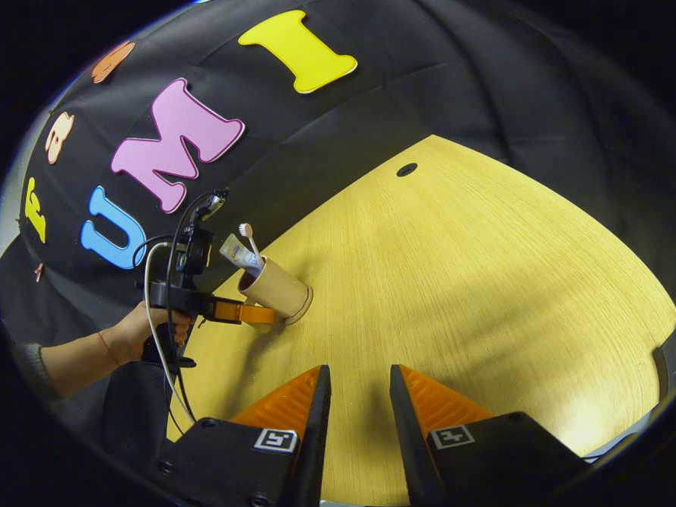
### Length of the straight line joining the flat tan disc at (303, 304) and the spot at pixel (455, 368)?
0.274 m

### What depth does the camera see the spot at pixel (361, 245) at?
0.413 m

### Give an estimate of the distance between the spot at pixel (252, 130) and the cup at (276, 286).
0.432 m

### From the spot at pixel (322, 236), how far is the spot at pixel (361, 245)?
0.155 m

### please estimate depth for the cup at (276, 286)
0.368 m

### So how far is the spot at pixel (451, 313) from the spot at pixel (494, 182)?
0.227 m

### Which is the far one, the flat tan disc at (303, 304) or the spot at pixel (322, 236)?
The spot at pixel (322, 236)

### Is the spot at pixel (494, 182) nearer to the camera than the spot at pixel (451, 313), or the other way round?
The spot at pixel (451, 313)

